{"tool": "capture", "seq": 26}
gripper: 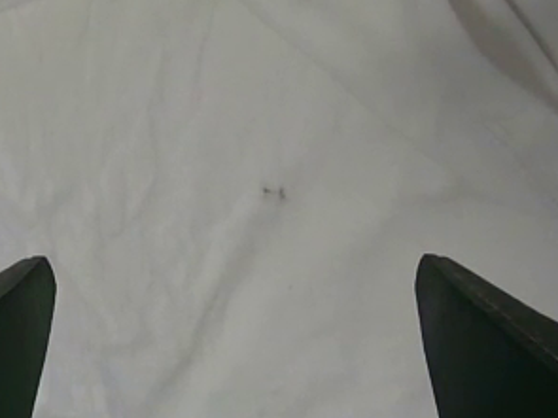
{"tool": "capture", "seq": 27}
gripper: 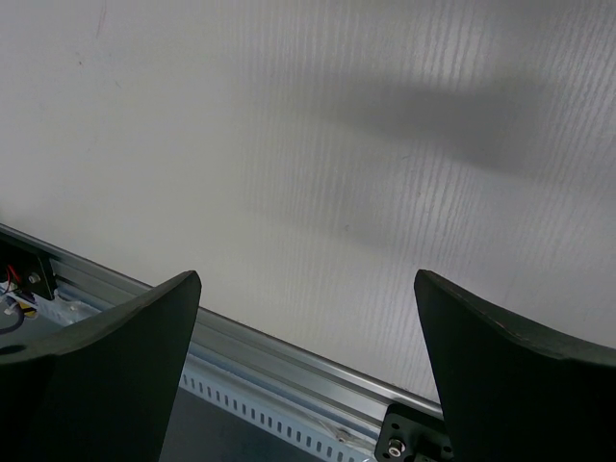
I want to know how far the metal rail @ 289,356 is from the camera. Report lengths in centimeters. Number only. 32.5
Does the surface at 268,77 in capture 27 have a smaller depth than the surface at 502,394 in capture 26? No
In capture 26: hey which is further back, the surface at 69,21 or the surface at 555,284 surface at 69,21
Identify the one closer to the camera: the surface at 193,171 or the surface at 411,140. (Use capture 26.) surface at 411,140
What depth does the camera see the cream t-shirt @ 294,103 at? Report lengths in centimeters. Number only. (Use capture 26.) 29.3
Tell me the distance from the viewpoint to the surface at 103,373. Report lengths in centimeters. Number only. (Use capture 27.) 8.2
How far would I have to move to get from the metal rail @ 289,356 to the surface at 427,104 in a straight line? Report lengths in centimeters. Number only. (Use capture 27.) 23.0
